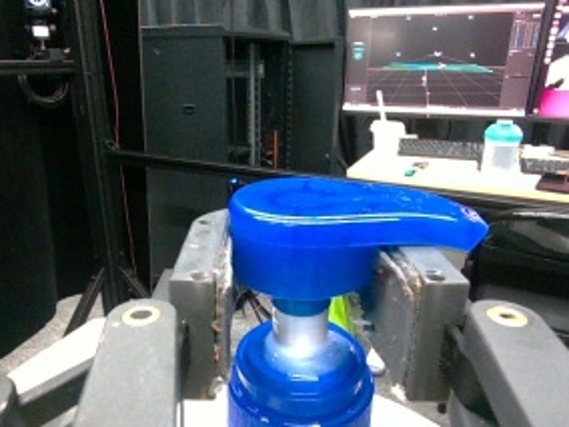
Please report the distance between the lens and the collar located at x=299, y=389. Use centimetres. 9.1
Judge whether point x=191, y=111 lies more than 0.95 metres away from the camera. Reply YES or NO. YES
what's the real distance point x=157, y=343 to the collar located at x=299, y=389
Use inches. 1.6
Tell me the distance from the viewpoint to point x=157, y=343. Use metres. 0.062
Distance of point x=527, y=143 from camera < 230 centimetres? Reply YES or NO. YES
